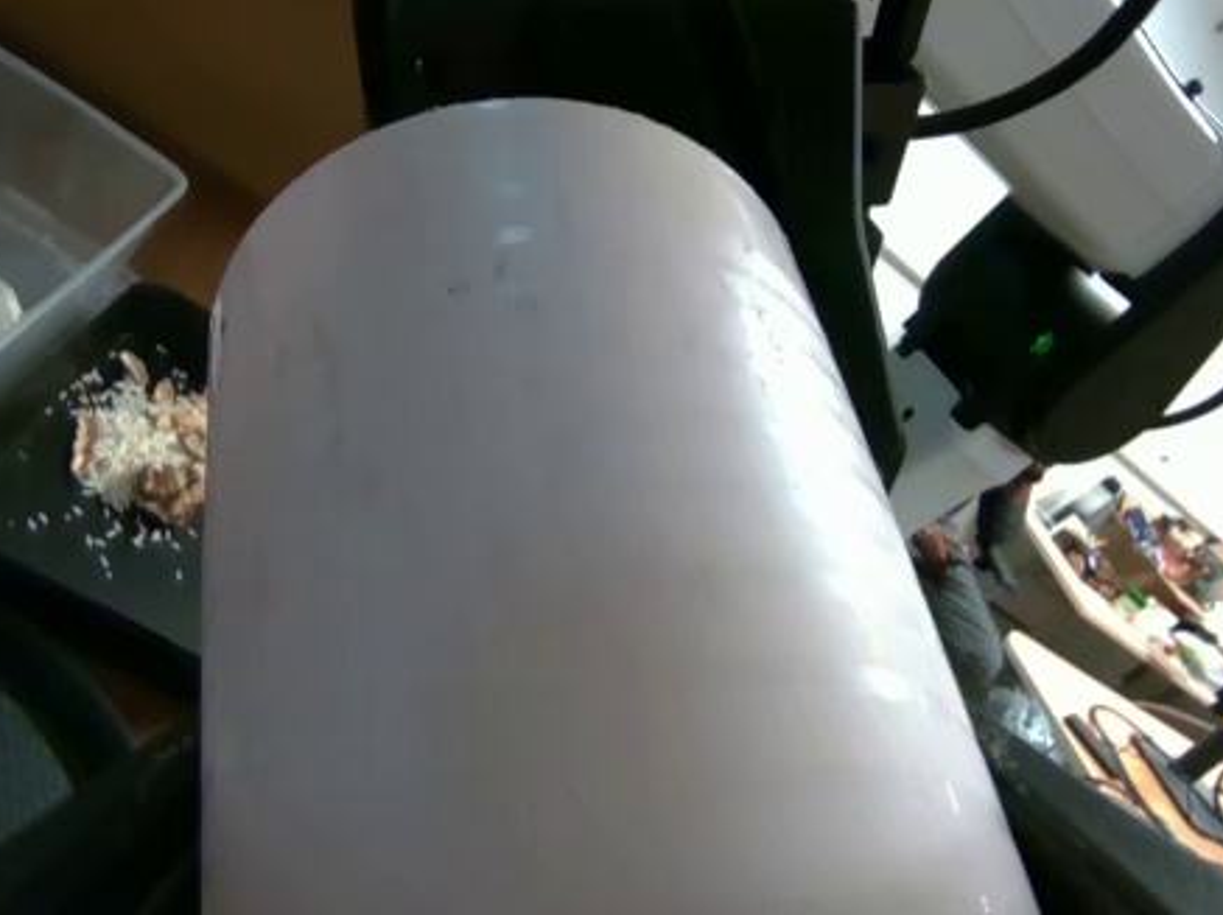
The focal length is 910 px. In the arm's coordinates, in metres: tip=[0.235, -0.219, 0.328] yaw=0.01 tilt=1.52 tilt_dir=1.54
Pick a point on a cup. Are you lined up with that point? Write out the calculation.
Cup: at (583, 524)
Going straight down, the gripper lands at: (575, 735)
Error right in the picture: about -0.022 m
Error up in the picture: about -0.013 m (measured parallel to the ground, though from here the point appears above the landing spot)
Picture right, in the arm's axes = (cos(yaw), sin(yaw)) = (cos(0.01), sin(0.01)) = (1.000, 0.010)
Picture up, in the arm's axes = (-sin(yaw), cos(yaw)) = (-0.010, 1.000)
Move = error right * picture right + error up * picture up = -0.022 * (1.000, 0.010) + (-0.013) * (-0.010, 1.000) = (-0.022, -0.013) m
Target = tip + move = (0.235, -0.219) + (-0.022, -0.013) = (0.213, -0.232) m
Distance to move = sqrt((-0.022)^2 + (-0.013)^2) = 0.026 m
Lined up (within 0.02 m)? 0.026 >= 0.02, so no
